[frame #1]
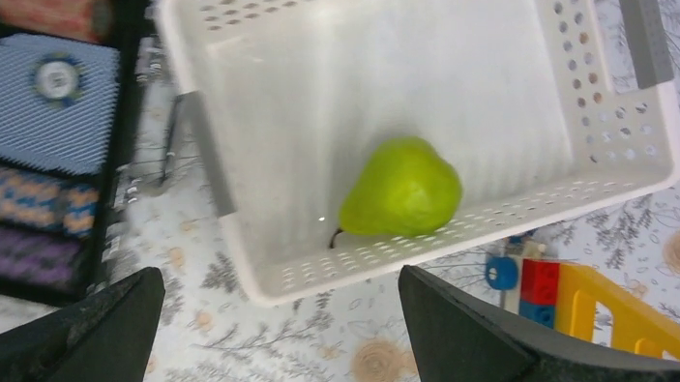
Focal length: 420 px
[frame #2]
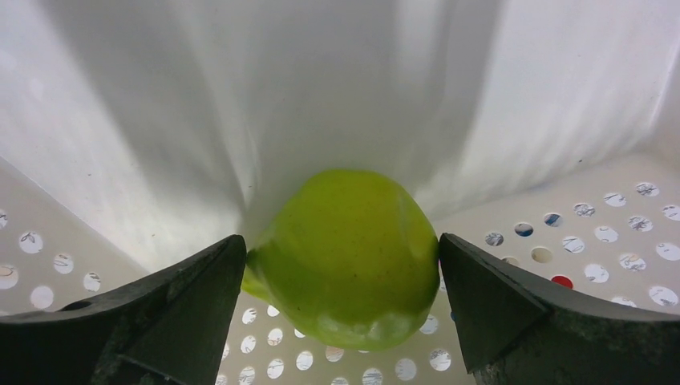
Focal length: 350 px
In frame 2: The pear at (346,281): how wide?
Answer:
approximately 0.068 metres
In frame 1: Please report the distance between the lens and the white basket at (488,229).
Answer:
approximately 0.275 metres
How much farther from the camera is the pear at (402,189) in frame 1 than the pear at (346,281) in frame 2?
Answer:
0.160 metres
